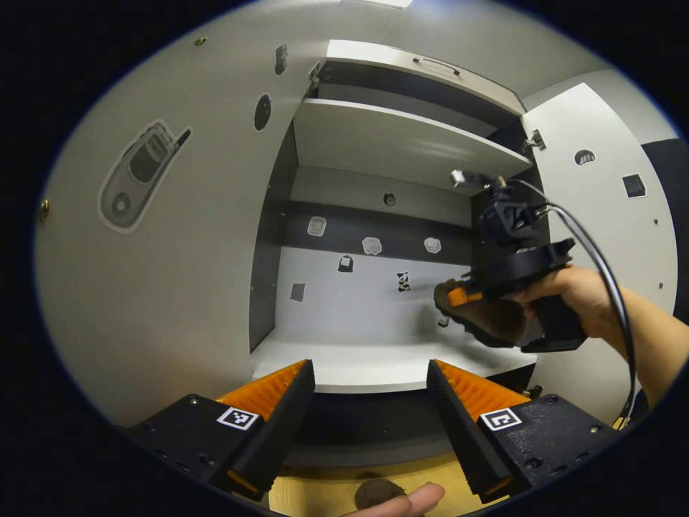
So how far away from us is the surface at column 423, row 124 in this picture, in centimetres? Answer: 30.4 cm
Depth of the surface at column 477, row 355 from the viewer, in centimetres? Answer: 31.7 cm
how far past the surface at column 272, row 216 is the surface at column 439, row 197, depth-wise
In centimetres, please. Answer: 17.3 cm
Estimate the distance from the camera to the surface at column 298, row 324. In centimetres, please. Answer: 49.3 cm
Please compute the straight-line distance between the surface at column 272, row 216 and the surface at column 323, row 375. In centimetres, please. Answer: 28.2 cm
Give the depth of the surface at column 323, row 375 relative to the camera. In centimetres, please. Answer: 25.6 cm
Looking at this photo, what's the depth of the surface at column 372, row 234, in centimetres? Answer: 51.0 cm
